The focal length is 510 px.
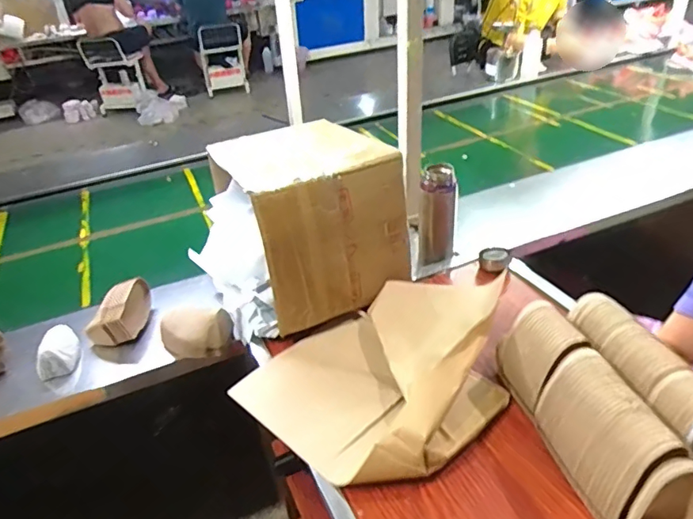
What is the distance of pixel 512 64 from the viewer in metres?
2.25

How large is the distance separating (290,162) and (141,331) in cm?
46.5

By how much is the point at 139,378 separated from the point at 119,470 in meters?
0.89

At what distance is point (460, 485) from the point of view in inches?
27.84

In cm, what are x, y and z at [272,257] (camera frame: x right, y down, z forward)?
(-12.7, -0.3, 86.5)

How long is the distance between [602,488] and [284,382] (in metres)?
0.49

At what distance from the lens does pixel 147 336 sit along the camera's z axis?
1.03 m

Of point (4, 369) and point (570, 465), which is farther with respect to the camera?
point (4, 369)

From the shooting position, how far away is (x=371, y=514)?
678 mm

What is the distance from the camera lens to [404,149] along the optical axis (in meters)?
1.19

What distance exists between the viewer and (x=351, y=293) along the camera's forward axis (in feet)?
3.07

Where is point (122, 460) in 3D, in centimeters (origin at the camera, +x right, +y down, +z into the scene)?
(-73.5, 66.1, 164.2)

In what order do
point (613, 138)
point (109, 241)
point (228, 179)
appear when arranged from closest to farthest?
point (228, 179), point (109, 241), point (613, 138)

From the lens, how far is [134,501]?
1.67 meters

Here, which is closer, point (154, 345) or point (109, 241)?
point (154, 345)

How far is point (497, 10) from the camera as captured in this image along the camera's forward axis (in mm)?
2369

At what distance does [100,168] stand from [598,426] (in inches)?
65.45

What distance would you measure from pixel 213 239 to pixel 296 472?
0.52 meters

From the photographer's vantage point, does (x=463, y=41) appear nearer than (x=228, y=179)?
No

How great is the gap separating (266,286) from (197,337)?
0.599 ft

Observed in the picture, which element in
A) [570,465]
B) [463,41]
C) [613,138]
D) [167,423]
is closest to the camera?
[570,465]

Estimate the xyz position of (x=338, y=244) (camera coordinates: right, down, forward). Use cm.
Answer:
(-1.5, -2.7, 90.5)

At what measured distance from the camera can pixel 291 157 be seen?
965mm
